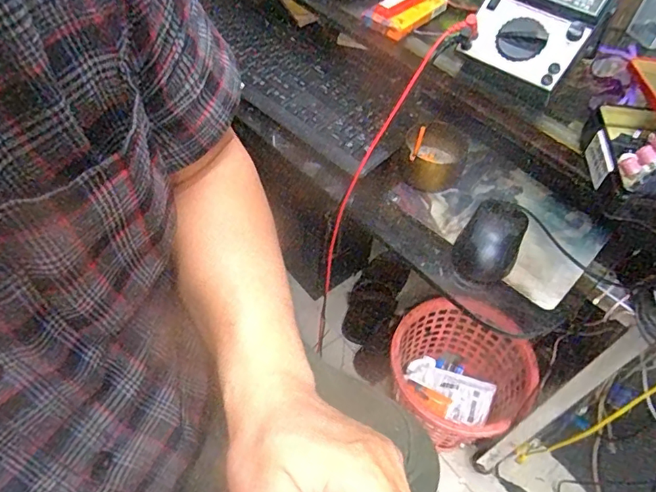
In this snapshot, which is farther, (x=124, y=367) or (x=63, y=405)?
(x=124, y=367)

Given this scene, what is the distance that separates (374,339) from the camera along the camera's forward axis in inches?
47.32

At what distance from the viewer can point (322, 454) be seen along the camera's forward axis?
23.9 cm

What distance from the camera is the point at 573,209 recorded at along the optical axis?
1.939ft

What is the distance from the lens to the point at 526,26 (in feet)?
1.608

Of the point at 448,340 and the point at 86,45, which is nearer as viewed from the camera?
the point at 86,45

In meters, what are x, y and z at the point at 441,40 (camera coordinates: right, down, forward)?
(0.115, -0.208, 0.508)

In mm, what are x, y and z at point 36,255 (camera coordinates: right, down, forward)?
(-129, 4, 223)

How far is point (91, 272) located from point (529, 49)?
44.1cm

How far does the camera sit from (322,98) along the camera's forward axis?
67.3 cm

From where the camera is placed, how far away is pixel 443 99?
56.4 centimetres

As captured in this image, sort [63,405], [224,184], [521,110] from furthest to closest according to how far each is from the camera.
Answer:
[521,110] > [224,184] > [63,405]

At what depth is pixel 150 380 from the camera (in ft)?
1.097

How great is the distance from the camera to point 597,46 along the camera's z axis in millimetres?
569

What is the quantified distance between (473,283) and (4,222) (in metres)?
0.445

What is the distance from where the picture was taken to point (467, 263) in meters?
0.540

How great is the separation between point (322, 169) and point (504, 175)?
22.7 centimetres

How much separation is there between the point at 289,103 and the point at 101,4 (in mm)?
444

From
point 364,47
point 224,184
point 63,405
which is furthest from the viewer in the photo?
point 364,47

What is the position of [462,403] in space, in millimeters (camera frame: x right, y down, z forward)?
(286, 336, 1068)

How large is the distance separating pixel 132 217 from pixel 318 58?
50.8cm

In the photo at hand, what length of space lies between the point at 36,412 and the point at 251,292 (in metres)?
0.139

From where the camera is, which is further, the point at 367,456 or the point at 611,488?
the point at 611,488
